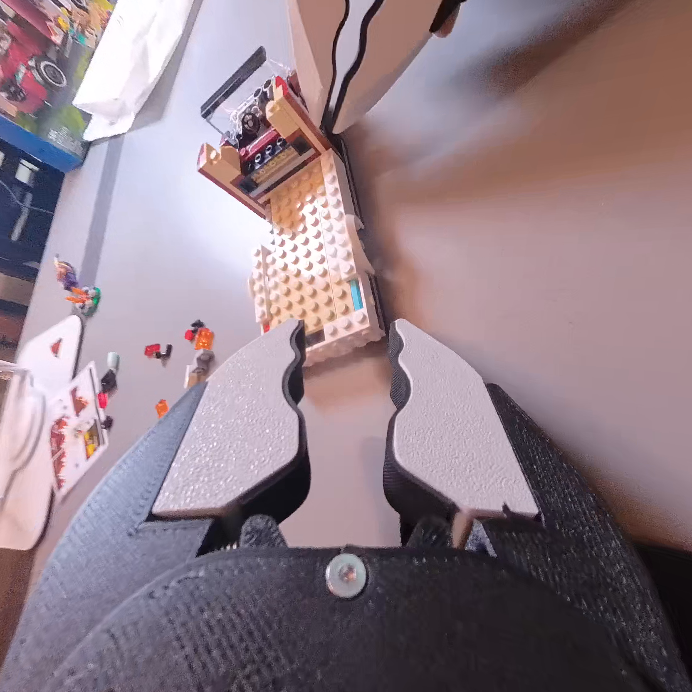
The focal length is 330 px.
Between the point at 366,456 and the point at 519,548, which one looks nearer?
the point at 519,548

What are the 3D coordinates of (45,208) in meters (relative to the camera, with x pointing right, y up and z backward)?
(-1.549, 0.713, -1.746)

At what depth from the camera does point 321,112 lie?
0.526 feet

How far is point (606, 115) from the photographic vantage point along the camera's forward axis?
13.3 centimetres

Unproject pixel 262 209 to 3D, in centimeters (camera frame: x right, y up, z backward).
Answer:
(-5.3, 8.6, -21.2)

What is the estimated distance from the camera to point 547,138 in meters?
0.143

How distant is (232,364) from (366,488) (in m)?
0.088

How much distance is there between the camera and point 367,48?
0.139m

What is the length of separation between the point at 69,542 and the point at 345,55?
293 mm

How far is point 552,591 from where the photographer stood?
0.051 meters

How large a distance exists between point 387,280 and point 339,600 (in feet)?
0.469

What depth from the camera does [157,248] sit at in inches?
12.27

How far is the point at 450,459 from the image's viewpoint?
0.236ft

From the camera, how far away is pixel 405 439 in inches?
3.01

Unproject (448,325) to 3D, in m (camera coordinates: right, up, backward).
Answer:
(0.046, 0.009, -0.148)

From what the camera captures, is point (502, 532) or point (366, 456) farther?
point (366, 456)

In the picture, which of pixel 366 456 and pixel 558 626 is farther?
pixel 366 456

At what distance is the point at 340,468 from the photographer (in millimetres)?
160

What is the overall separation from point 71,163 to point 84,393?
1.311ft

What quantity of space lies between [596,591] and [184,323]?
0.269 meters

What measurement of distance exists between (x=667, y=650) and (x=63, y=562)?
0.091 meters
